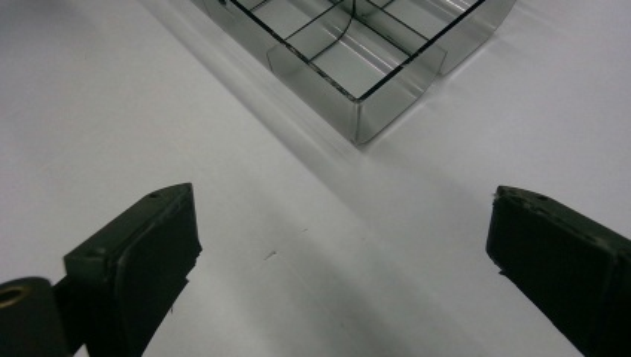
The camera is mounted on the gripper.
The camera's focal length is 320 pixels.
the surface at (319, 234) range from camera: 14.6cm
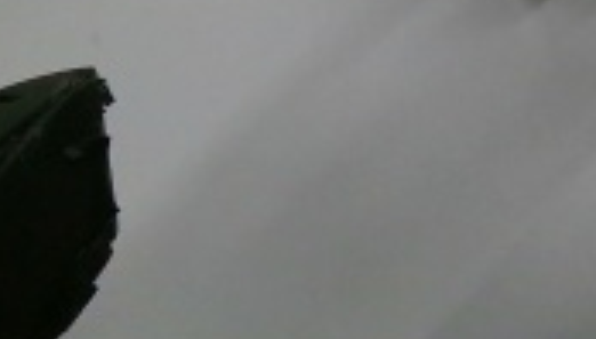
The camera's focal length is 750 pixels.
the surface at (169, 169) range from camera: 17.7cm
